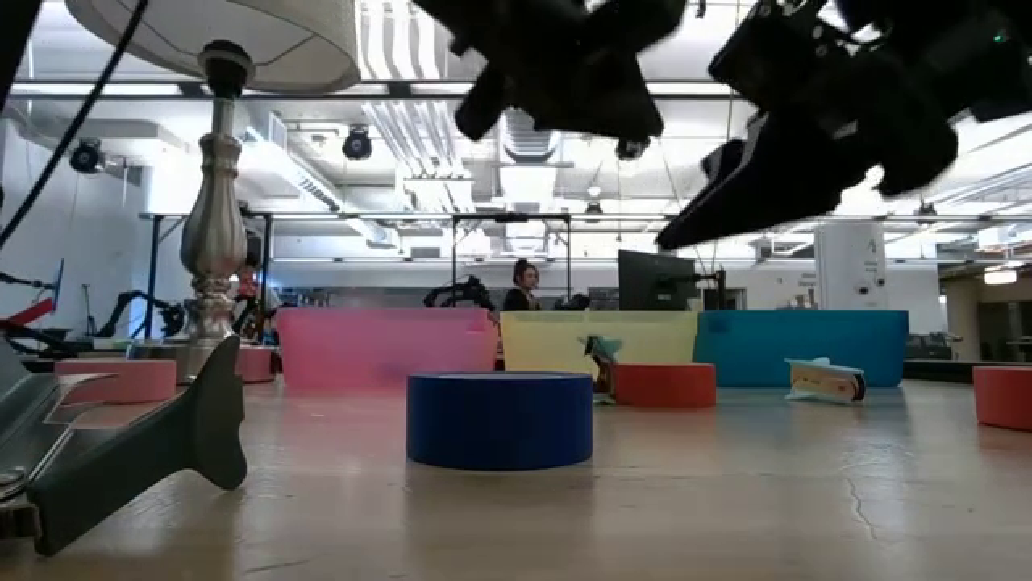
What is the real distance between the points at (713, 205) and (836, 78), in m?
0.082
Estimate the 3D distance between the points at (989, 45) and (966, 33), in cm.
1.3
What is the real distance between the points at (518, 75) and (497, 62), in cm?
1.4
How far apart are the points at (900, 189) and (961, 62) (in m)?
0.115
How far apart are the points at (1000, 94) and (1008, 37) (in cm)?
3.8
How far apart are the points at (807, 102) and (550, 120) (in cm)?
14.7
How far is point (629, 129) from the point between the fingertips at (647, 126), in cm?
1.3
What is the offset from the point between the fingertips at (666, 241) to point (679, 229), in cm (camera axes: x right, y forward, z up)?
0.1, -2.0, 0.4
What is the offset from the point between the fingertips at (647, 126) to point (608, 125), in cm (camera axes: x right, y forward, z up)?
-2.9, -0.9, -0.2
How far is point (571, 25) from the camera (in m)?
0.296
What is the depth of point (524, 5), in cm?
28.2
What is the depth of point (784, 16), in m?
0.261
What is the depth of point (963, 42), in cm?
27.2
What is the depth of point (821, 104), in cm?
27.5
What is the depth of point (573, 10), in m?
0.297
